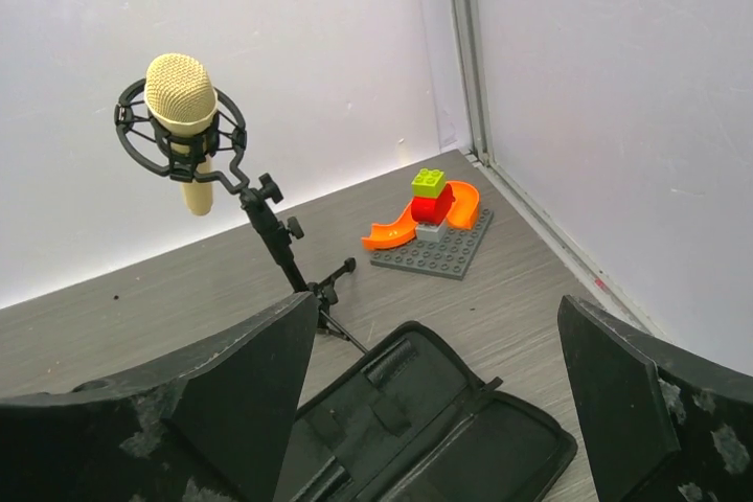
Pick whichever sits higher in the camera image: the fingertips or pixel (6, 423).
the fingertips

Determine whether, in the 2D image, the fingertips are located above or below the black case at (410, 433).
above

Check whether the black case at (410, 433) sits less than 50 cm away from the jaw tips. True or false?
true

